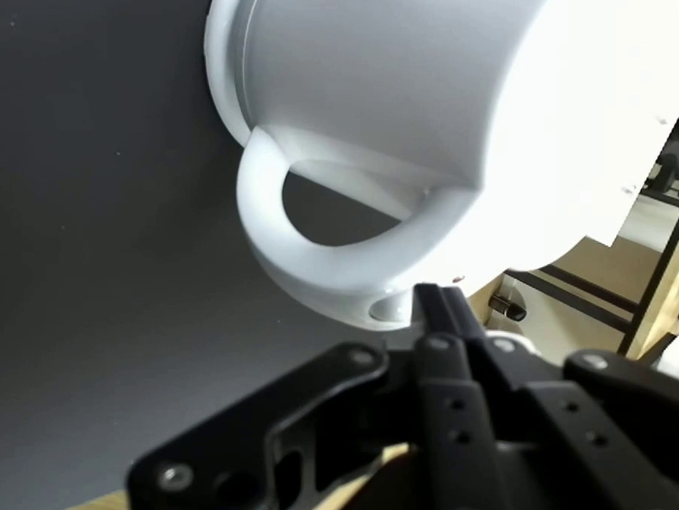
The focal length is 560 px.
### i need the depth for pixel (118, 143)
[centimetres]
around 27.7 cm

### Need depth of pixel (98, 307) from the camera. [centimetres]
around 30.7 cm

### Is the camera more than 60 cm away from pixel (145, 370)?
no

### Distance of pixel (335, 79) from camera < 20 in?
yes

